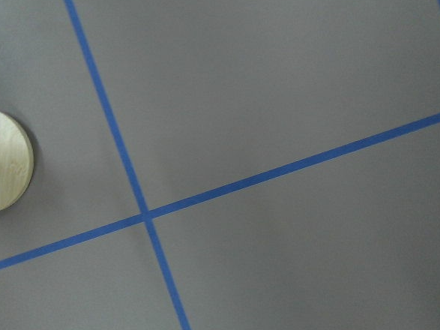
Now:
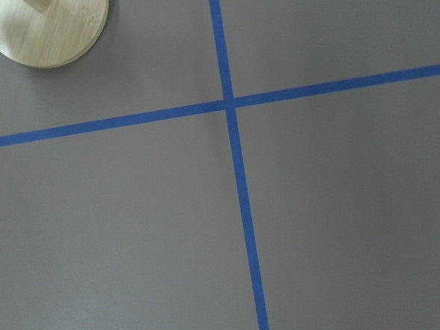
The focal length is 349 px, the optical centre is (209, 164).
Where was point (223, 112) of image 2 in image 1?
[142, 223]
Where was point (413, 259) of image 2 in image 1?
[322, 321]
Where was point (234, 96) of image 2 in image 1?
[149, 209]
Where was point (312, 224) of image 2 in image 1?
[233, 305]
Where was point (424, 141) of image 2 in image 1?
[313, 221]
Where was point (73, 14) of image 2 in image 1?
[5, 168]
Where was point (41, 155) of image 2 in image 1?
[2, 282]
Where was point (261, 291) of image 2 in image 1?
out of view
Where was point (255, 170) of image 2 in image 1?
[177, 267]
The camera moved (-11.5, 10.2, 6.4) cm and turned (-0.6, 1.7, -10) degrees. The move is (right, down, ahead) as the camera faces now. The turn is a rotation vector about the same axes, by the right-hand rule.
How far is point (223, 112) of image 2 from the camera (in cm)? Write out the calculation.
In image 1: (142, 223)
Lens distortion: small
Without the rotation = (142, 223) rotated by (0.6, -1.7, 10) degrees = (122, 206)
Disparity in x = 122 − 223 = -101 px
Pixels from centre = 122 − 209 = -87 px
Depth = (focal length × move right − pixels from centre × move ahead) / disparity = (349 × (-11.5) − (-87) × 6.4) / (-101) = (-4013.5 − (-556.8)) / (-101) = -3456.7 / (-101) = 34.2 cm
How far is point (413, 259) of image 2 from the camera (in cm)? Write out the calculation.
In image 1: (322, 321)
Lens distortion: small
Without the rotation = (322, 321) rotated by (0.6, -1.7, 10) degrees = (282, 332)
Disparity in x = 282 − 413 = -131 px
Pixels from centre = 282 − 209 = 73 px
Depth = (focal length × move right − pixels from centre × move ahead) / disparity = (349 × (-11.5) − 73 × 6.4) / (-131) = (-4013.5 − 467.2) / (-131) = -4480.7 / (-131) = 34.2 cm
